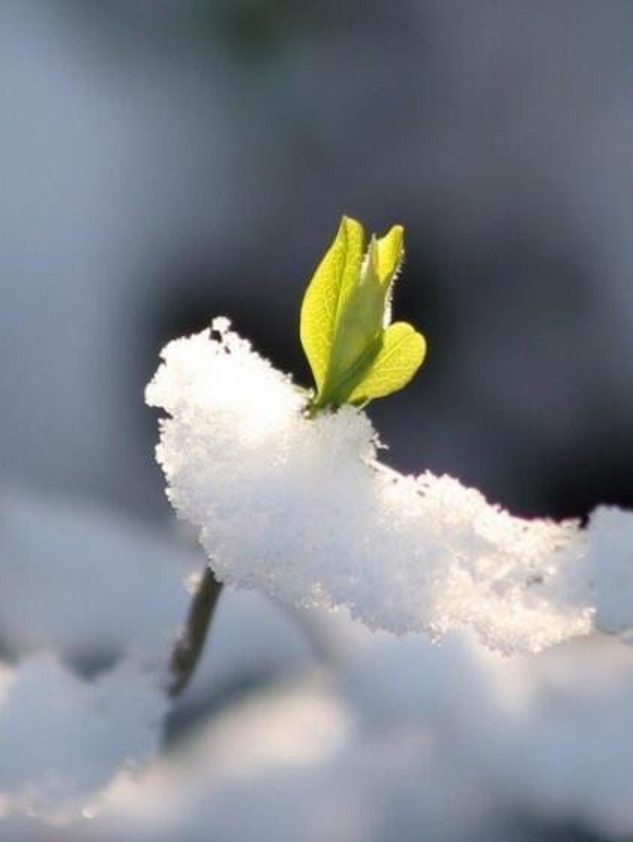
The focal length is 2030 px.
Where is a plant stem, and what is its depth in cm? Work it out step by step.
Position in the image: (194, 634)
Opposite edges: (173, 697), (212, 571)
Apparent span = √((212 - 173)² + (697 - 571)²) = 132 px
True span ≈ 1.7 cm
Depth = focal length · true span / apparent span = 2030 · 1.7 / 132 = 26.1 cm
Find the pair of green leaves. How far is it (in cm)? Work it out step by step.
Position in the image: (357, 321)
Opposite edges: (356, 404), (359, 222)
Apparent span = √((359 - 356)² + (404 - 222)²) = 182 px
True span ≈ 2.0 cm
Depth = focal length · true span / apparent span = 2030 · 2.0 / 182 = 22.3 cm
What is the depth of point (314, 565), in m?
0.218
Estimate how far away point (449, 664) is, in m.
0.276
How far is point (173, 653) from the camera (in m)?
0.271
